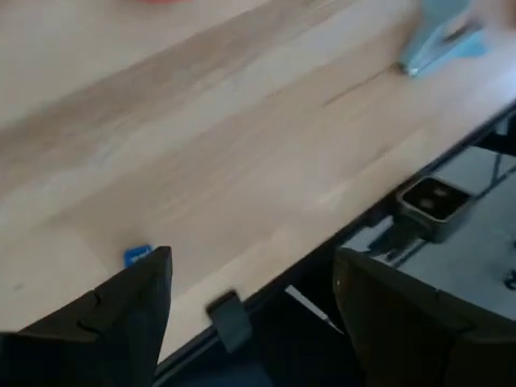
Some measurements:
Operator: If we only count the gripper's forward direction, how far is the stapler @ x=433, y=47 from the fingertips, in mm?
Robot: about 162 mm
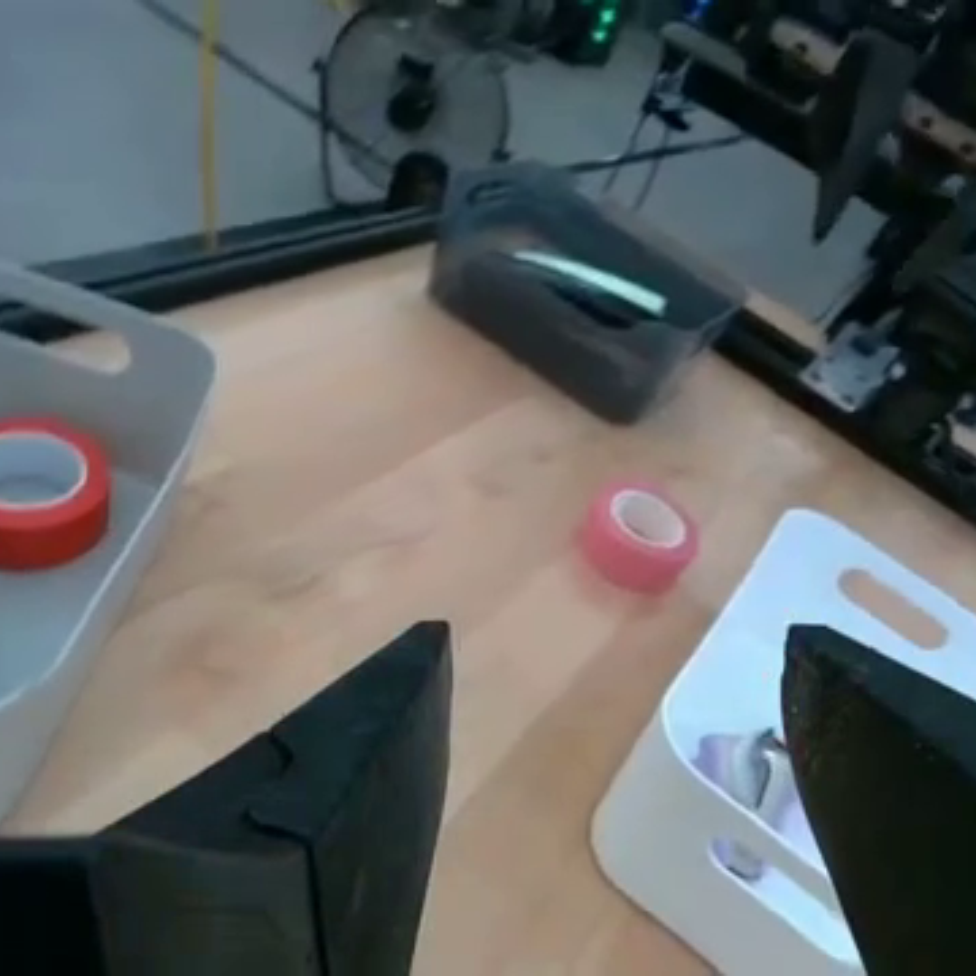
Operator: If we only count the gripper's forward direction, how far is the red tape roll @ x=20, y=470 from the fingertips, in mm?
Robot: about 228 mm
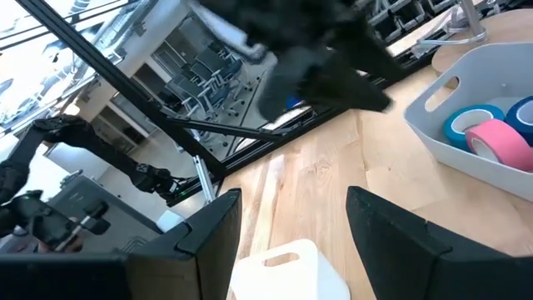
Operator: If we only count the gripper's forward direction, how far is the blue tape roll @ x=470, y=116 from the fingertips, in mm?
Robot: about 240 mm
